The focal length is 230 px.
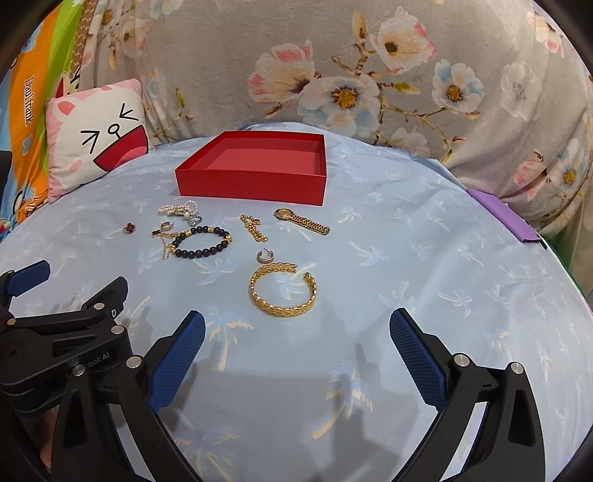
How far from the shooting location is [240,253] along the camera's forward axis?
9.54 inches

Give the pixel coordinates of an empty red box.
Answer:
(256,171)

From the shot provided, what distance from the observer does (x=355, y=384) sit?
5.37 inches

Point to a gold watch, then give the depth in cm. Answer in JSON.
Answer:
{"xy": [302, 221], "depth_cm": 29.9}

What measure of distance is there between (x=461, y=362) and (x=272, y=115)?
66.6 cm

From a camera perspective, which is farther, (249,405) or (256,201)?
(256,201)

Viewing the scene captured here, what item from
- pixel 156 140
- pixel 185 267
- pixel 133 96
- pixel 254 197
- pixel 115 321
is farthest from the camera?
pixel 156 140

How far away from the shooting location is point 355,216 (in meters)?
0.329

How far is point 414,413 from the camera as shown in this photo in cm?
11.4

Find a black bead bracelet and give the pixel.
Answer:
[202, 242]

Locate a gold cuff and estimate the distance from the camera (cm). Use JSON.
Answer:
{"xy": [284, 293], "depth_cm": 20.2}

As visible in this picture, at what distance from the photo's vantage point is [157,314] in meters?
0.165

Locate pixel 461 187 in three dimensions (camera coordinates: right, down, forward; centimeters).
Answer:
(48.0, -18.1, 53.0)

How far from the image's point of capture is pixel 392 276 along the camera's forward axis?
22.7 centimetres

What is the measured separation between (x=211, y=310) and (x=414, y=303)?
186 millimetres

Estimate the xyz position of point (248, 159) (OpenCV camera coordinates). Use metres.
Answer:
(-0.107, -0.194, 0.465)

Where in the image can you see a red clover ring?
[129,229]

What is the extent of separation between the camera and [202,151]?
0.399 m

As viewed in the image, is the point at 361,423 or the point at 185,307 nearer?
the point at 361,423

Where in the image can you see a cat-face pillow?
[93,137]

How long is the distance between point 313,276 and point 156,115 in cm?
75.9

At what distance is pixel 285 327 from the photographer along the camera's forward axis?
0.173m

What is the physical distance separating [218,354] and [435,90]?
2.304 feet
